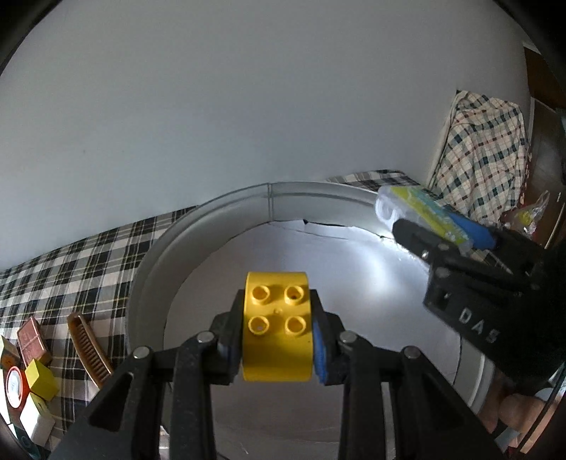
Tell me: point (347, 154) or point (176, 269), which is nearer the camera?
=> Point (176, 269).
Tell me: point (357, 224) or point (137, 300), which is nearer the camera?
=> Point (137, 300).
Tell me: point (300, 128) or point (190, 86), which is nearer the camera?
=> Point (190, 86).
Looking at this photo, what's the depth of point (356, 329), in inches?
=> Approximately 6.2 in.
